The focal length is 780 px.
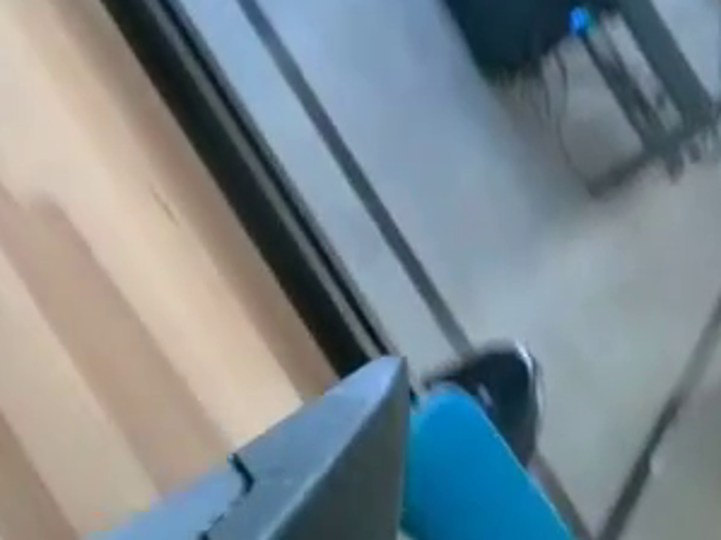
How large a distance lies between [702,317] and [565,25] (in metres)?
1.368

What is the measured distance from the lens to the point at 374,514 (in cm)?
8.8

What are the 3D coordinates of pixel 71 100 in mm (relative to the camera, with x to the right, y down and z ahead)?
(-107, -65, 320)

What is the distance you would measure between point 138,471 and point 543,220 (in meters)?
2.376

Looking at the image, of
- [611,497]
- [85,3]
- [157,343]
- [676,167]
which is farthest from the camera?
[676,167]

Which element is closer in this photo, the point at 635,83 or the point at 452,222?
the point at 452,222

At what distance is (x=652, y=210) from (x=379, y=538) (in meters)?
3.397

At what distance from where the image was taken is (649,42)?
263.1 cm

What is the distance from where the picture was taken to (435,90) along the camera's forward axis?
8.148 ft

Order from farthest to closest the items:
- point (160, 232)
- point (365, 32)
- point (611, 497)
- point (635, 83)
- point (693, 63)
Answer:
1. point (635, 83)
2. point (693, 63)
3. point (365, 32)
4. point (611, 497)
5. point (160, 232)

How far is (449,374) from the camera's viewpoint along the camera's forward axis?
39.4 centimetres

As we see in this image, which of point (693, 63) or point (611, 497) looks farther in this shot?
point (693, 63)

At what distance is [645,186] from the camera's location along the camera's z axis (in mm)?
3321

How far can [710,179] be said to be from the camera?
3913mm

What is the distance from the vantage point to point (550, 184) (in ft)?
8.854

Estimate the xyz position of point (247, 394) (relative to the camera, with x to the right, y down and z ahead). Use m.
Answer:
(-0.041, 0.047, 0.310)

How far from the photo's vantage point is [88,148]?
0.316 metres

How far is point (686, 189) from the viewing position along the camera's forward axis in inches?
144.51

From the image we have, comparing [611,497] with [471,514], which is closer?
[471,514]

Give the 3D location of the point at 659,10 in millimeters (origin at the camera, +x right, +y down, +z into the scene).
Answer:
(1050, -917, 2594)

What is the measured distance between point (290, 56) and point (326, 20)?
0.249 m

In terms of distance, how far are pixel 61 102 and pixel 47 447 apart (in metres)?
0.133

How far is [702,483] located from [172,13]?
2573 millimetres
